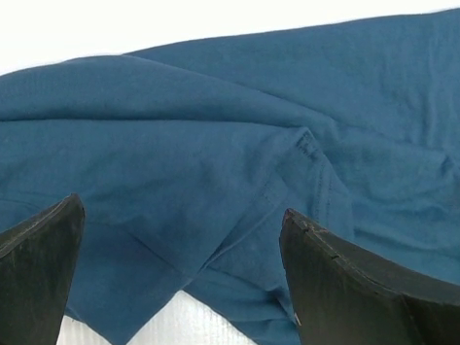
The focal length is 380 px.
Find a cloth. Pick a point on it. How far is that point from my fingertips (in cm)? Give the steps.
Where the fingertips would meet: at (174, 218), depth ≈ 14.9 cm
Cloth: at (358, 125), depth ≈ 25.6 cm
Forward = object depth - fingertip depth = 25.6 - 14.9 = 10.7 cm
Right of the fingertips ≈ 11.9 cm
Down from the fingertips ≈ -4.8 cm
Total distance = sqrt(forward^2 + right^2 + down^2) = sqrt(10.7^2 + 11.9^2 + (-4.8)^2) = 16.7 cm
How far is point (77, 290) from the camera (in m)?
0.202
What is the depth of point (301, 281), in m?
0.120
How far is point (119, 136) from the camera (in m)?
0.204
